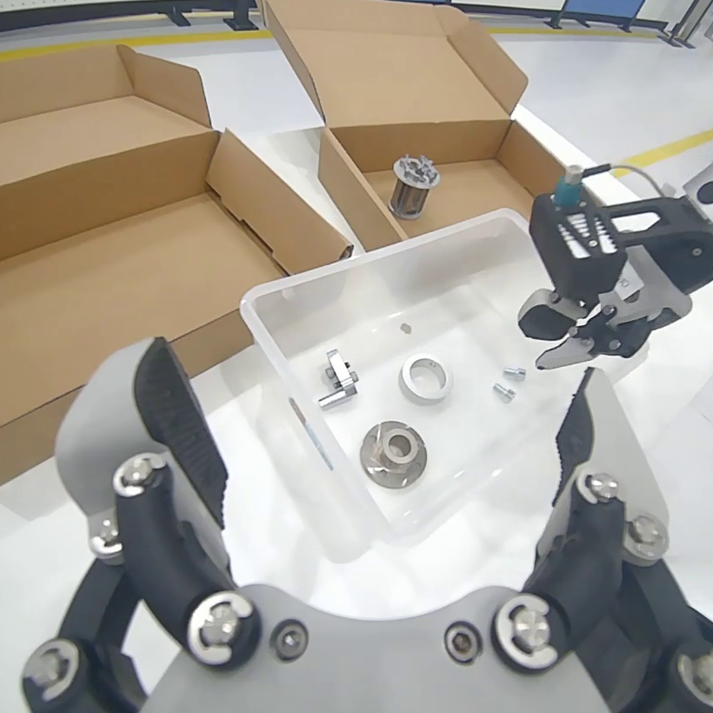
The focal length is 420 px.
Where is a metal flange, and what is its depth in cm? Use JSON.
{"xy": [393, 454], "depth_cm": 34.6}
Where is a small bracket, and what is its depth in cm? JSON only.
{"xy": [337, 381], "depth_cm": 37.3}
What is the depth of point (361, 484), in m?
0.251
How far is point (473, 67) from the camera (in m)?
0.636
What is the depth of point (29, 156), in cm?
38.5
